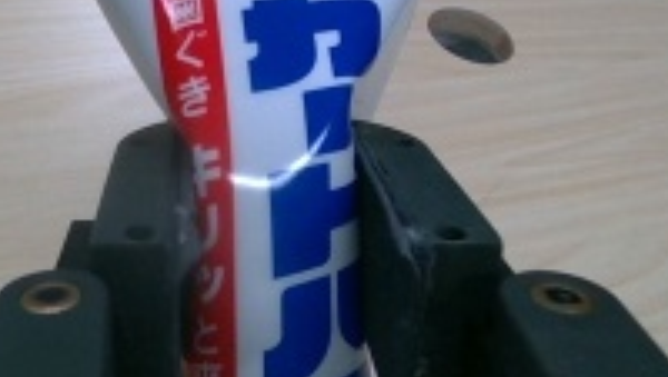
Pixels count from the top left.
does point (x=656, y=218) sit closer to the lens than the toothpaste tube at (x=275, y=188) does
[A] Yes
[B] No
B
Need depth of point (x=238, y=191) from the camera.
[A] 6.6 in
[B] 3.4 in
B
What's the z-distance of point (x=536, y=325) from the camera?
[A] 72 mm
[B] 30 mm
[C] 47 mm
A
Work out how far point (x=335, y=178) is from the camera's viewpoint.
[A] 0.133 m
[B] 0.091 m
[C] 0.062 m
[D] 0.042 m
B
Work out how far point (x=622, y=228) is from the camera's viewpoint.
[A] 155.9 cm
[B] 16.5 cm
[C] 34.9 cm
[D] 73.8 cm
C
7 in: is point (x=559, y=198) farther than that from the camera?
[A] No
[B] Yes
B
